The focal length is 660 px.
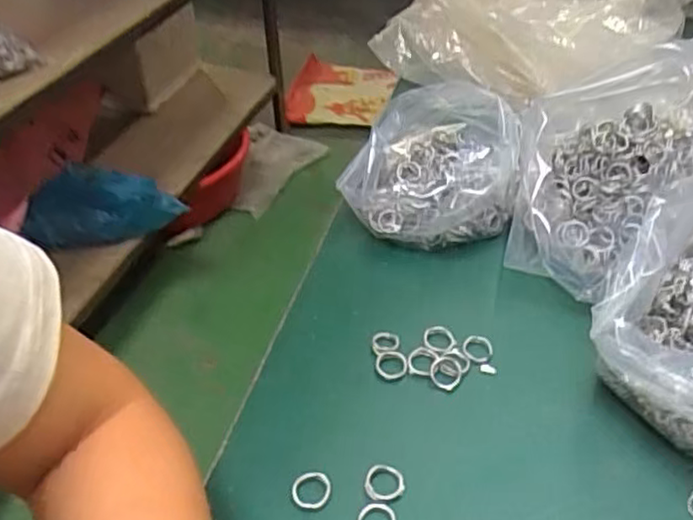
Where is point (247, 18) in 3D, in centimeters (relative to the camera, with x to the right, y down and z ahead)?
(-33.6, -84.3, 236.6)

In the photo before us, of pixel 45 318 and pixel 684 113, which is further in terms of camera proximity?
pixel 684 113

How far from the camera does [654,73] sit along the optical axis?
518 millimetres

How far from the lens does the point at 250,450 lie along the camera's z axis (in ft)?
1.374

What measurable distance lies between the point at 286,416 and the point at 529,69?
1.576 feet

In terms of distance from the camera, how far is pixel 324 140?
6.221ft

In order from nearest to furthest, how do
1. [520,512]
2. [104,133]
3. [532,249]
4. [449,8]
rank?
[520,512], [532,249], [449,8], [104,133]

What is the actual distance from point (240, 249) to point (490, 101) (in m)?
1.216

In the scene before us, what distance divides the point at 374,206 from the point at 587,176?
0.601 ft

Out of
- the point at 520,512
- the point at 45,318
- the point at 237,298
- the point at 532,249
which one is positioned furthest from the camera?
the point at 237,298

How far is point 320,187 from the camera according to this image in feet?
6.139

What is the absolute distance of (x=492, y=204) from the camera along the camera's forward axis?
0.555 metres

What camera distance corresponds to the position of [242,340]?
4.814 ft

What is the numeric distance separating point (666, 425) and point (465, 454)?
13.2 centimetres

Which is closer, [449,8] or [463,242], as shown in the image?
[463,242]

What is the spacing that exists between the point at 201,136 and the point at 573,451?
4.969ft

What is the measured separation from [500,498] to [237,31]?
6.650ft

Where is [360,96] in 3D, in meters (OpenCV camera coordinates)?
(0.046, -0.488, 1.986)

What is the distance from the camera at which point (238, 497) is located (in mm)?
397

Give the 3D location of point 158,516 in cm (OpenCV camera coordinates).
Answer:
(-8.0, 11.0, 29.8)

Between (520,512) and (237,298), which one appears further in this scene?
(237,298)

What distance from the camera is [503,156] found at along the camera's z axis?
0.544 meters

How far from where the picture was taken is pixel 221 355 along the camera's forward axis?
57.30 inches
